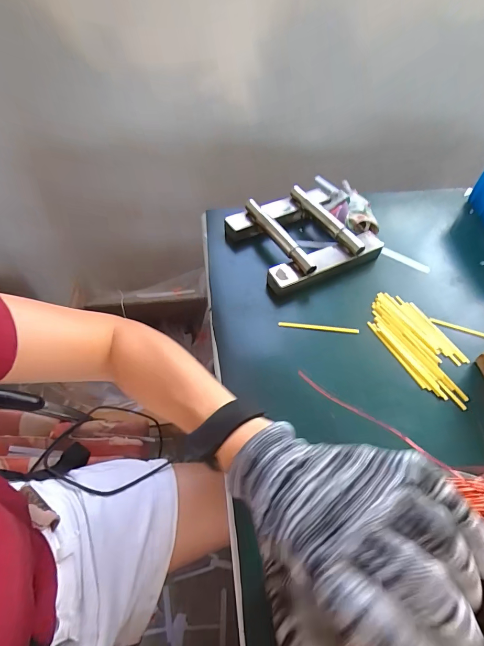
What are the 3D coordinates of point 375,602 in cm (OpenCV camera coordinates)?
(5.0, 10.5, 12.7)

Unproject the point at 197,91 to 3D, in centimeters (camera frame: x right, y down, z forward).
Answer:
(-11.4, -58.7, 85.2)

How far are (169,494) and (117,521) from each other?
7.8 cm

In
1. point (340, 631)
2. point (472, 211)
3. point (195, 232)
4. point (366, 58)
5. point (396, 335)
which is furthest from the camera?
point (195, 232)

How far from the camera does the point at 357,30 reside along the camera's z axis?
83.8cm

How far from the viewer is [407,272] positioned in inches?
20.92

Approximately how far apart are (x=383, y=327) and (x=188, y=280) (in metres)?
0.627

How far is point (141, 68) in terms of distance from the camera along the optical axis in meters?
0.752

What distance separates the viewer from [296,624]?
0.507 ft

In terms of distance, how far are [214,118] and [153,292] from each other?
0.507m

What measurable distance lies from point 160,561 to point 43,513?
18.0 cm

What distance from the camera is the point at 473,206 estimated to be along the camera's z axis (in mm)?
619

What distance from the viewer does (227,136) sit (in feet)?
3.288

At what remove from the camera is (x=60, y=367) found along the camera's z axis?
0.308 metres

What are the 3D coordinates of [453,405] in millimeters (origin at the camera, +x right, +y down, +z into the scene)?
(251, 98, 398)

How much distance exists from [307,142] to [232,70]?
0.488 m

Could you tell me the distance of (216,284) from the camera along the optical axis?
21.59 inches

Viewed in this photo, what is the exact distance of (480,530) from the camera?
15.2 cm

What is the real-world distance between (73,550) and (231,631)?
25.52 inches

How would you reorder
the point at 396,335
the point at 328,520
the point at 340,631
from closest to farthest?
the point at 340,631, the point at 328,520, the point at 396,335

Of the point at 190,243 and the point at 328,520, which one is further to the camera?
the point at 190,243

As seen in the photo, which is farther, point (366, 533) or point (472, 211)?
point (472, 211)

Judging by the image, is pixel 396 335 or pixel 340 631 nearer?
pixel 340 631
